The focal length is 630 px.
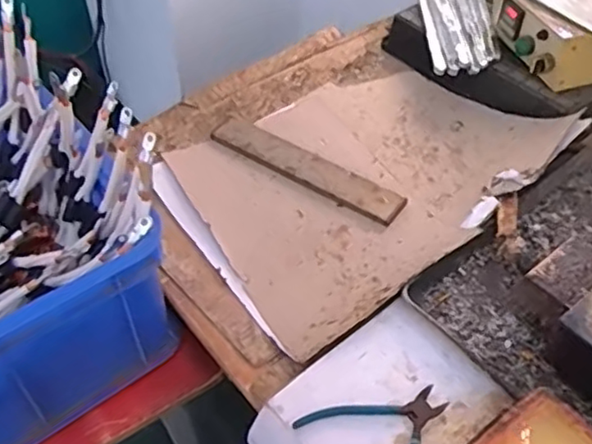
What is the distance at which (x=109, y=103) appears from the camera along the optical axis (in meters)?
0.651

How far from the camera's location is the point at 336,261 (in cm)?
78.8

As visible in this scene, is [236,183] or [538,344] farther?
[236,183]

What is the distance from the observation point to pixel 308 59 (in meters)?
1.057

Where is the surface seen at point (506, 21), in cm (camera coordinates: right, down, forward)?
(32.1, -30.6, 96.0)

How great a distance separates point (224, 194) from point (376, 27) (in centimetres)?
48.5

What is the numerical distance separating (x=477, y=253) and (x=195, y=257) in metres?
0.348

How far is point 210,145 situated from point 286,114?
0.138m

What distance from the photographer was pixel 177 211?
2.769 ft

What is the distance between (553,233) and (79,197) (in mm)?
571

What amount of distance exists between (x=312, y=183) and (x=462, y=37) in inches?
13.47

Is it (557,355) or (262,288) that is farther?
(262,288)

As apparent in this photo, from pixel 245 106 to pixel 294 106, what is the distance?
0.078 meters

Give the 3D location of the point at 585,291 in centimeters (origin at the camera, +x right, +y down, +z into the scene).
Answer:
(29.0, 6.9, 63.0)

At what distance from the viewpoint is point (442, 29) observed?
0.981 meters

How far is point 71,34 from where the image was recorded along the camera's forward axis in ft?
5.444

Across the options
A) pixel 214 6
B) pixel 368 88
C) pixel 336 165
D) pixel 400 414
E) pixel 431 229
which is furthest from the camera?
pixel 214 6

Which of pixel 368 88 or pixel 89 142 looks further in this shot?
pixel 368 88

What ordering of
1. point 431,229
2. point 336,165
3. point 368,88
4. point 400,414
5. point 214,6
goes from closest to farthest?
point 400,414
point 431,229
point 336,165
point 368,88
point 214,6

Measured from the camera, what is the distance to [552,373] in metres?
0.648

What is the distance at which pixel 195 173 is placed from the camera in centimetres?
88.9

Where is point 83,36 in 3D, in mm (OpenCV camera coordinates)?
(-579, -505, 1710)

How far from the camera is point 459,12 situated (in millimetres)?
1013
